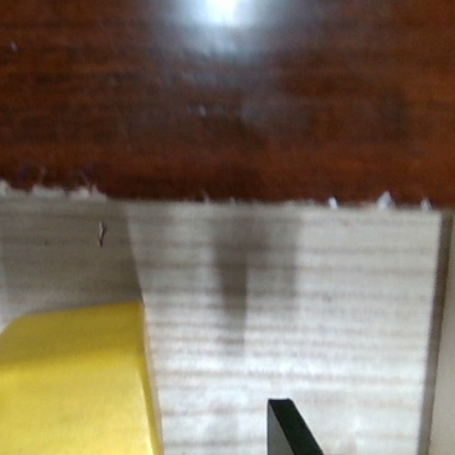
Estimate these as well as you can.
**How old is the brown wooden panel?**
The photo can't tell me how old the panel is.

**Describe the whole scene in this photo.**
A dark reddish-brown, glossy wooden surface with a rough, chipped edge fills the top of the view, with a bright light reflected in it. Below it is a pale, streaked surface with a smooth yellow object at the lower left and a small dark pointed shape at the bottom edge. The picture is somewhat blurry.

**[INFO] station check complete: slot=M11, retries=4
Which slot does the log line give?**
The log line gives slot M11.

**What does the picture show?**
It shows a close view of a shiny dark brown wooden panel above a pale striped surface, with a yellow object in the lower left corner.

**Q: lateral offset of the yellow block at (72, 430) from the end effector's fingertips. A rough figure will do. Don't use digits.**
Eleven millimetres to the left.

